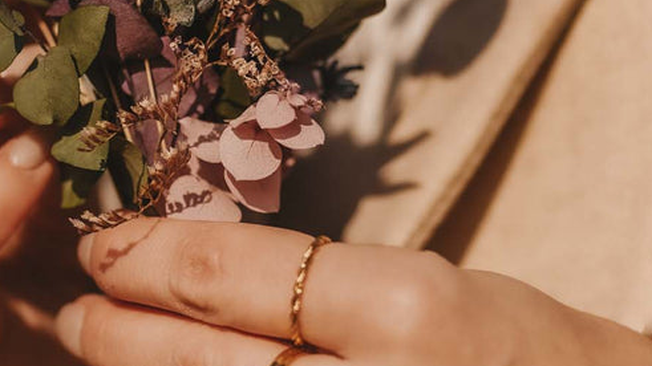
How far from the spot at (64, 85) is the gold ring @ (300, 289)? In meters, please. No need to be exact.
They're about 0.06 m apart.
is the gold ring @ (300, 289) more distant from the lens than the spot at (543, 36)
nope
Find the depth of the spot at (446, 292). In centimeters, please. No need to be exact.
Close to 21 cm.
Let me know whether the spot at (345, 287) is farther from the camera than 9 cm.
yep
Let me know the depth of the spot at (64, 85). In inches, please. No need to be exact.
About 9 in.
